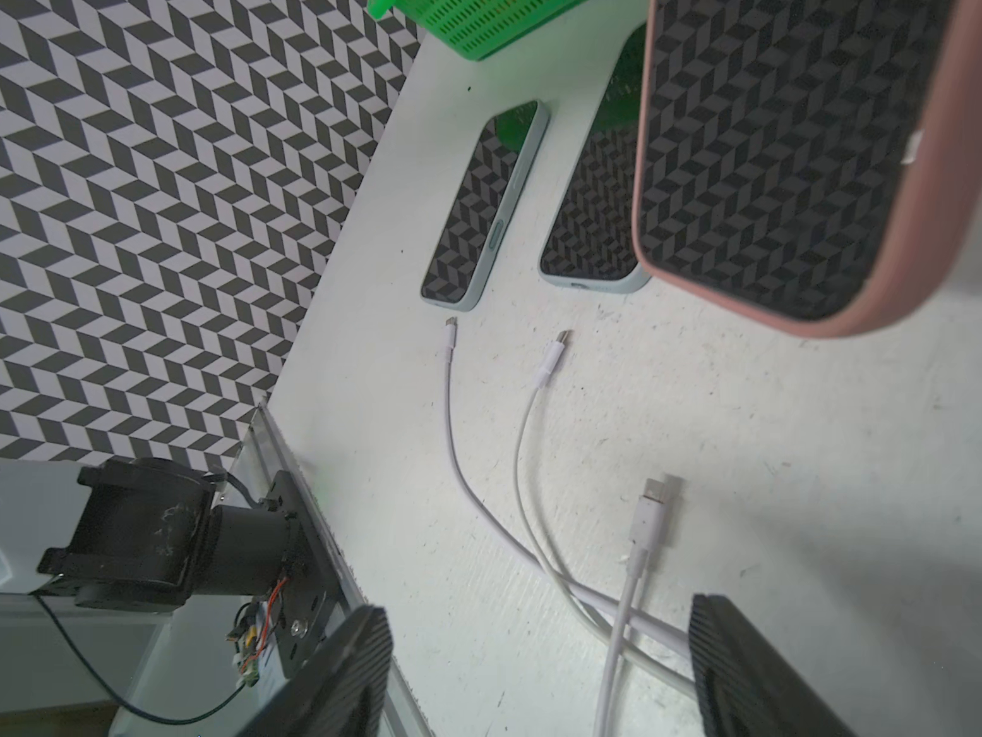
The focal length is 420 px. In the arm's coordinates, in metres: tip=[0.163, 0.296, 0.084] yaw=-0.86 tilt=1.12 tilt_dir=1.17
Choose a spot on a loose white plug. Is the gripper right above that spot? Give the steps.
Loose white plug: at (449, 337)
Spot straight below the gripper: (661, 611)
Error right in the picture ≈ -0.123 m
Error up in the picture ≈ 0.155 m
Picture right, in the arm's axes = (cos(yaw), sin(yaw)) = (cos(-0.86), sin(-0.86)) = (0.652, -0.758)
Picture up, in the arm's axes = (-sin(yaw), cos(yaw)) = (0.758, 0.652)
Move = error right × picture right + error up × picture up = -0.123 × (0.652, -0.758) + 0.155 × (0.758, 0.652) = (0.037, 0.194) m
New position = tip + move = (0.163, 0.296) + (0.037, 0.194) = (0.200, 0.490) m
Distance to move = √(0.037² + 0.194²) = 0.197 m
Lined up (within 0.02 m)? 0.197 ≥ 0.02, so no
